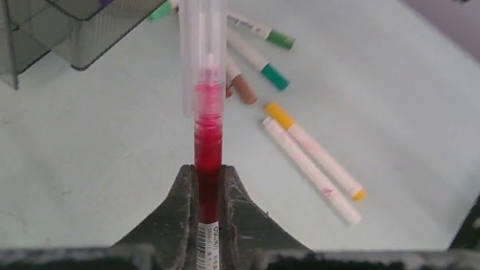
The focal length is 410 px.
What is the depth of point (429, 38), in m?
0.577
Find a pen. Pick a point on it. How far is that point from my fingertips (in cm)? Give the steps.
Where the fingertips would meet: pixel (213, 176), depth ≈ 14.9 cm
Pen: pixel (310, 145), depth ≈ 38.6 cm
Ahead = object depth − fingertip depth = 38.6 − 14.9 = 23.7 cm
Right of the fingertips ≈ 8.8 cm
Down from the fingertips ≈ -0.1 cm
Total distance = √(ahead² + right² + down²) = √(23.7² + 8.8² + (-0.1)²) = 25.3 cm
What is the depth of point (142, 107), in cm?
36.4
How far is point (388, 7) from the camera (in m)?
0.592
